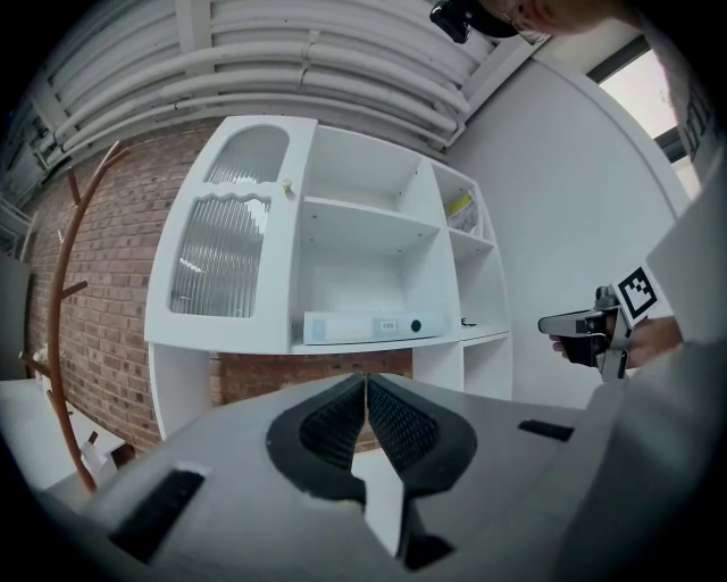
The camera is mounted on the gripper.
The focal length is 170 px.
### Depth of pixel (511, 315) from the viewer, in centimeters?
72.2 centimeters

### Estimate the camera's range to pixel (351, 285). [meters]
0.581 meters

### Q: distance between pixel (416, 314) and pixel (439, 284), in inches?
6.1 inches

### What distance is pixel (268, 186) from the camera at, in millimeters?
300 millimeters

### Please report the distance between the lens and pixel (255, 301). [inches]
10.4 inches

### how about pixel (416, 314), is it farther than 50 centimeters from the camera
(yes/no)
no

